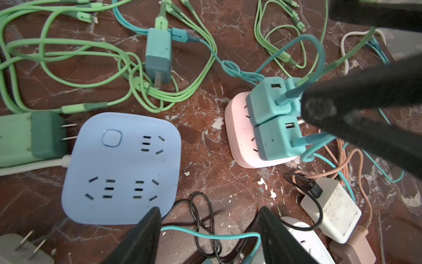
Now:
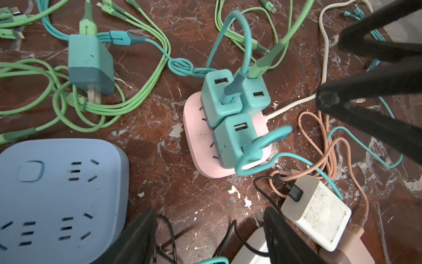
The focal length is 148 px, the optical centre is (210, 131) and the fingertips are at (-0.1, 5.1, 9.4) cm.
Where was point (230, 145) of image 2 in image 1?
[281, 138]
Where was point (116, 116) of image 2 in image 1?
[172, 102]
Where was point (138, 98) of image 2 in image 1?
[190, 90]
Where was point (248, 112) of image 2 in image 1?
[293, 115]
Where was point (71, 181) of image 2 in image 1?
[142, 151]
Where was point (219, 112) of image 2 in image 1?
[273, 111]
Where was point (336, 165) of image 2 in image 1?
[347, 173]
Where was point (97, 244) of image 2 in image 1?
[162, 206]
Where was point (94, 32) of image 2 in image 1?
[166, 28]
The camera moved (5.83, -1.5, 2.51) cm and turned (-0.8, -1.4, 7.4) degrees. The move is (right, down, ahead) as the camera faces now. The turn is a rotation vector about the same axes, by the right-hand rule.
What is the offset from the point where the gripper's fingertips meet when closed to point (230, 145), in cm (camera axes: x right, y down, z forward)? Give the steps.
In image 1: (281, 138)
Lens distortion: small
Corrected for the turn = (281, 138) rotated by (0.8, 1.4, -7.4) degrees = (286, 126)
Disparity in x = 286 - 230 = 56 px
Pixels from centre = 286 - 210 = 76 px
Depth = (focal length × move right - pixels from centre × move ahead) / disparity = (148 × 5.83 - 76 × 2.51) / 56 = (862.84 - 190.76) / 56 = 672.08 / 56 = 12.0 cm
Right of the camera = (x - centre x) × depth / focal length = (230 - 210) × 12.0 / 148 = 1.6 cm
Down from the camera = (y - centre y) × depth / focal length = (145 - 131) × 12.0 / 148 = 1.1 cm
Offset = (right, down, depth) - fingertips = (1.6, 1.1, 12.0) - (-0.1, 5.1, 9.4) = (1.7, -4.0, 2.6) cm
Between the fingers? no
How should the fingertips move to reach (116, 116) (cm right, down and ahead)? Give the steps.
In image 1: (172, 102)
Lens distortion: small
Corrected for the turn = (172, 102) rotated by (0.8, 1.4, -7.4) degrees = (172, 105)
Disparity in x = 172 - 116 = 56 px
Pixels from centre = 172 - 210 = -38 px
Depth = (focal length × move right - pixels from centre × move ahead) / disparity = (148 × 5.83 - (-38) × 2.51) / 56 = (862.84 - (-95.38)) / 56 = 958.22 / 56 = 17.1 cm
Right of the camera = (x - centre x) × depth / focal length = (116 - 210) × 17.1 / 148 = -10.9 cm
Down from the camera = (y - centre y) × depth / focal length = (116 - 131) × 17.1 / 148 = -1.7 cm
Offset = (right, down, depth) - fingertips = (-10.9, -1.7, 17.1) - (-0.1, 5.1, 9.4) = (-10.8, -6.8, 7.7) cm
Between the fingers? no
